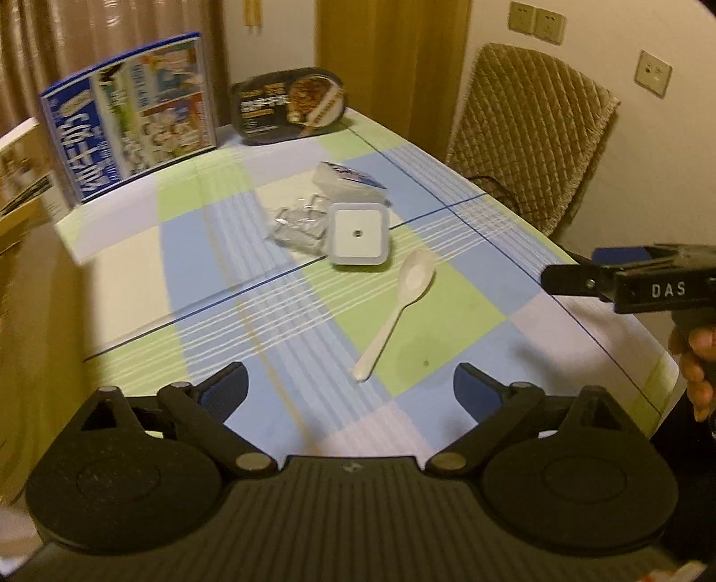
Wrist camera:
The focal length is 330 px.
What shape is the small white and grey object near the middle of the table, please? Square with rounded corners.
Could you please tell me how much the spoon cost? Sorry, the photo can't show its price.
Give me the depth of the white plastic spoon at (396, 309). About 0.315 m.
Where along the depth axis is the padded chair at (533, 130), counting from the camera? About 0.703 m.
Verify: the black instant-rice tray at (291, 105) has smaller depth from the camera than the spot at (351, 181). No.
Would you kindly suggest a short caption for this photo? Gripper facing a table with assorted items
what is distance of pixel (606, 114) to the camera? About 0.511 m.
